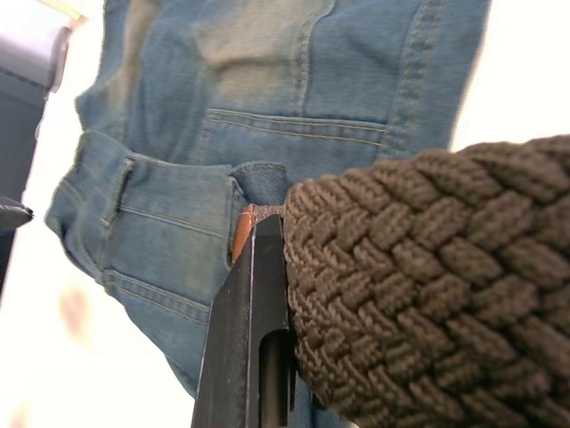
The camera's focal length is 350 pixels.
**Question:** I'd like the distance from the camera to the thick woven strap at pixel column 419, row 284.
**Answer:** 5.7 centimetres.

**Question:** I'd like the distance from the camera to the shorts at pixel column 267, row 116.
**Answer:** 22.3 centimetres.

**Question:** I'd like the distance from the camera to the spot at column 320, row 165.
**Answer:** 19.3 centimetres.

**Question:** I'd like the distance from the camera to the spot at column 237, row 69.
**Answer:** 25.1 centimetres.

**Question:** I'd like the distance from the camera to the spot at column 81, row 324.
**Answer:** 35.5 centimetres.

**Question:** I'd like the distance from the camera to the spot at column 361, row 274.
**Answer:** 6.0 centimetres.

**Question:** How far is the spot at column 522, row 275 from me, looking through this camera?
**Answer:** 5.5 centimetres.

**Question:** How far away from the viewer does the spot at column 237, row 99 sit?
**Answer:** 24.4 centimetres.

